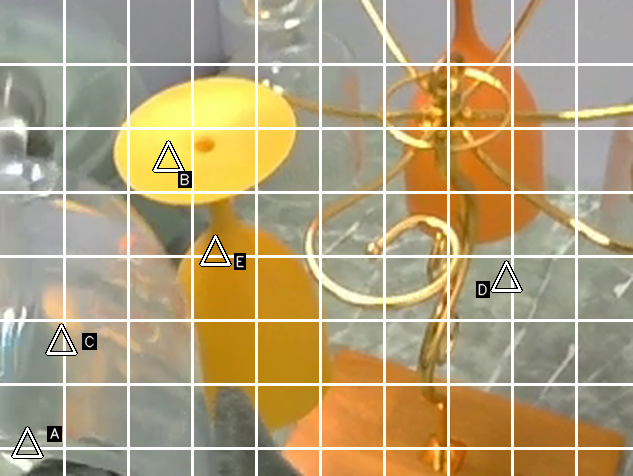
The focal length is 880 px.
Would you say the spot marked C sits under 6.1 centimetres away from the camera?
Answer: nope
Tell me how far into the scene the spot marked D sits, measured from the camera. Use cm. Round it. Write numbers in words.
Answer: seventy-five centimetres
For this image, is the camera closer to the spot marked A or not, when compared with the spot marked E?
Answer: yep
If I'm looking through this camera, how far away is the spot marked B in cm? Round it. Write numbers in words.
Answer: thirty-six centimetres
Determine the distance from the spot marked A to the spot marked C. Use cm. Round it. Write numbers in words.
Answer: two centimetres
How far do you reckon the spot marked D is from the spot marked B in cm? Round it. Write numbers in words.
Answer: forty-five centimetres
